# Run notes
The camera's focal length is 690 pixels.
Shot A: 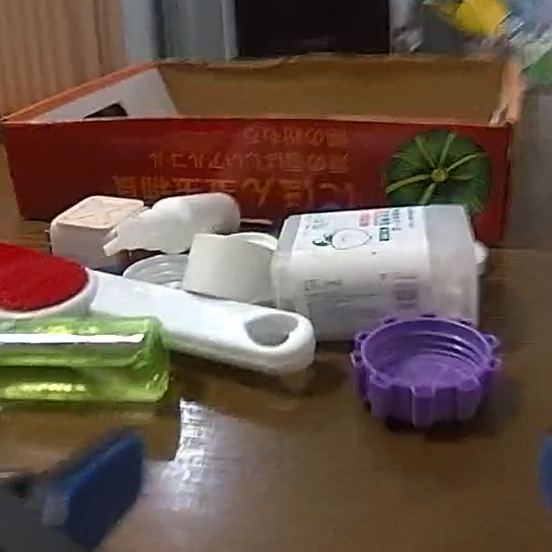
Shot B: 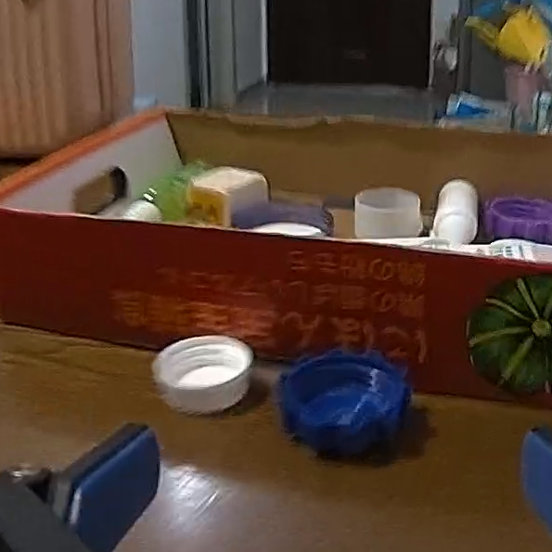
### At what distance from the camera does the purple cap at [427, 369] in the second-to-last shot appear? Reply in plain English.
Close to 25 centimetres.

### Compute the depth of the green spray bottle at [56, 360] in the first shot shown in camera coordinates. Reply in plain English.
It's about 25 centimetres away.

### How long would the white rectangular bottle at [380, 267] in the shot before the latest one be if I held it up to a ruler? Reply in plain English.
Probably 8 centimetres.

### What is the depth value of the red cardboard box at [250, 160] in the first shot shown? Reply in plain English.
The depth is 38 centimetres.

